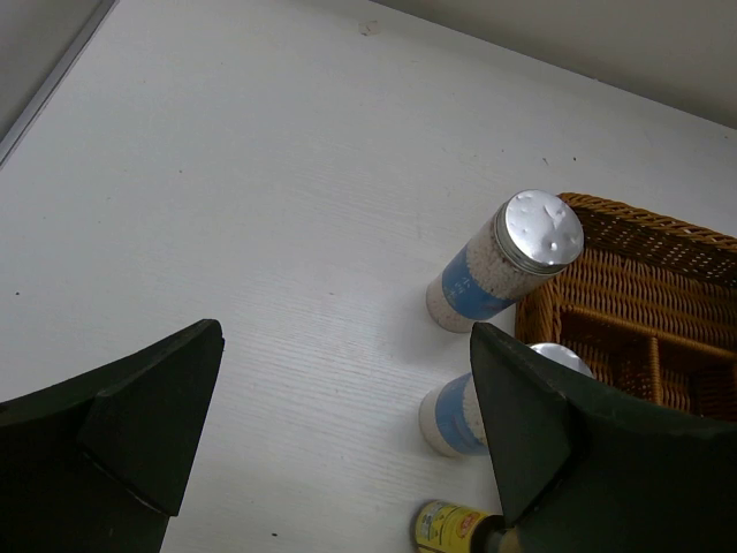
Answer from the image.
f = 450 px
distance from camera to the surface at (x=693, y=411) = 42 cm
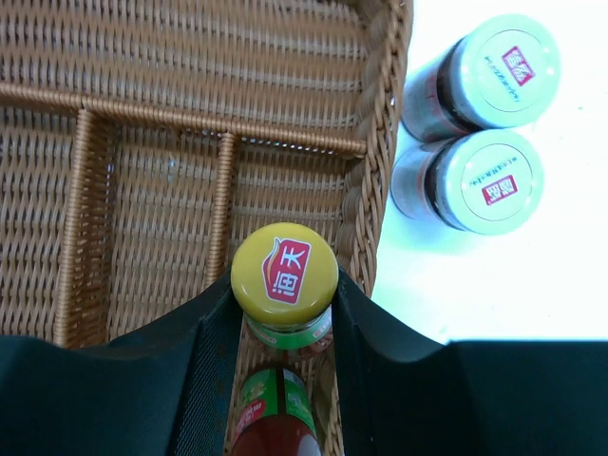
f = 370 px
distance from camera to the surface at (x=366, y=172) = 24 cm
